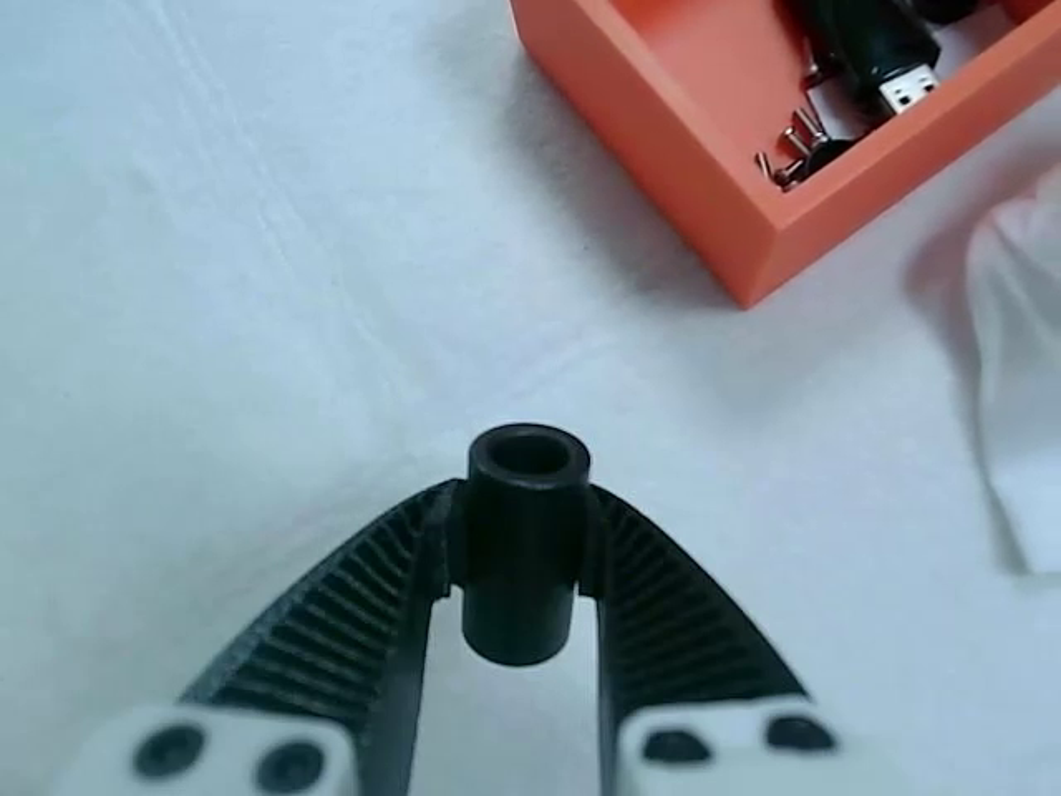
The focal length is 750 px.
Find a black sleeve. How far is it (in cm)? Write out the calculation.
Pixel: (528, 581)
Edge pixels: (506, 666), (532, 425)
Apparent size = √((532 - 506)² + (666 - 425)²) = 242 px
Actual size ≈ 4.3 cm
Distance from the camera = focal length × actual size / apparent size = 750 × 4.3 / 242 = 13.3 cm
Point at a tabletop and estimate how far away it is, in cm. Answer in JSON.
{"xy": [249, 249], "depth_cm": 21.3}
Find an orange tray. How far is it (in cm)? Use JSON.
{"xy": [640, 158], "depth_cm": 18.5}
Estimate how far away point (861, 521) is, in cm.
17.5
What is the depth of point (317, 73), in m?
0.221
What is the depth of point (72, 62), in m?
0.235
